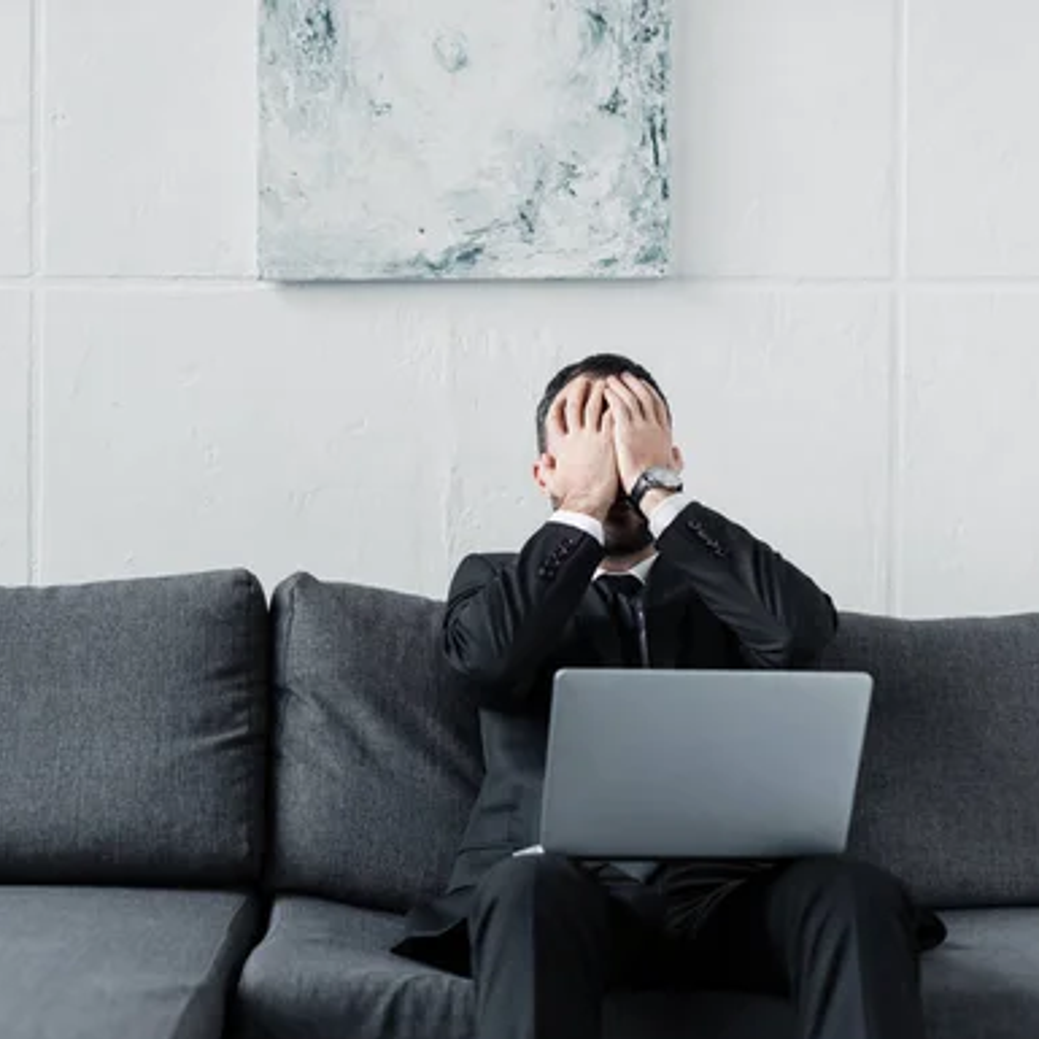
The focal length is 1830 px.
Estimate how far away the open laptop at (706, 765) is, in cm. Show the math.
Edges: (545, 765), (860, 767)
Actual span ≈ 36.8 cm
Span in pixels = sqrt((860 - 545)^2 + (767 - 765)^2) = 315 px
Distance from the camera = focal length * actual span / span in pixels = 1830 * 36.8 / 315 = 213.8 cm
